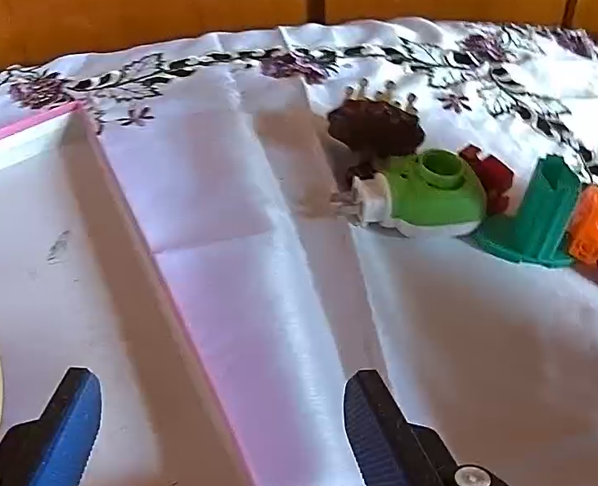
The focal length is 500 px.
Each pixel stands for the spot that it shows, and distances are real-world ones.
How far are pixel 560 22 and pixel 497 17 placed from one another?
121 mm

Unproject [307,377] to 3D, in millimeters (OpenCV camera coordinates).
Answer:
(5, 61, 224)

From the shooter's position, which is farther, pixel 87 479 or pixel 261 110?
pixel 261 110

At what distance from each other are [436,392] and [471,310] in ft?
0.184

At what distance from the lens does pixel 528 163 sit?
35.6 cm

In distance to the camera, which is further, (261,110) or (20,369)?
(261,110)

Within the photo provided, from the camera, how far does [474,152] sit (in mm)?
309

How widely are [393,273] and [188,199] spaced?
0.130 meters

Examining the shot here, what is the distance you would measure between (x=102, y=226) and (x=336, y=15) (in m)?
0.406

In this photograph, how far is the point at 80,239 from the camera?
274 millimetres

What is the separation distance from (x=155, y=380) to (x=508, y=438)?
165 mm

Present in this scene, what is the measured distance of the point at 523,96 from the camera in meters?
0.424

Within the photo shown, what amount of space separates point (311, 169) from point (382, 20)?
0.336 m

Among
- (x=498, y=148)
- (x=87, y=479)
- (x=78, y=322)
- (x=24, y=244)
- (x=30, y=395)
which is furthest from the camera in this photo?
(x=498, y=148)

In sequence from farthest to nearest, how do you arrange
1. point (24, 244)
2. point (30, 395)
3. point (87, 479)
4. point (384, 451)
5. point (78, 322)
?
point (24, 244) > point (78, 322) > point (30, 395) > point (87, 479) > point (384, 451)

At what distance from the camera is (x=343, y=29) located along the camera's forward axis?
1.612 ft

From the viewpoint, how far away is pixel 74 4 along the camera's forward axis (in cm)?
45.5

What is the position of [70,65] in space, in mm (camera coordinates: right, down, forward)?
(-221, -178, 441)

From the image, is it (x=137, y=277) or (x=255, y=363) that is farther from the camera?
(x=137, y=277)

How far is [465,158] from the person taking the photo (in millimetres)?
306

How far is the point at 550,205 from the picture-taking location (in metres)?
0.257

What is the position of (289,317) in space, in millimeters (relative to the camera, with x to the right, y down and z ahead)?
(-5, 37, 247)

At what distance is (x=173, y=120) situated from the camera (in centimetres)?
36.1
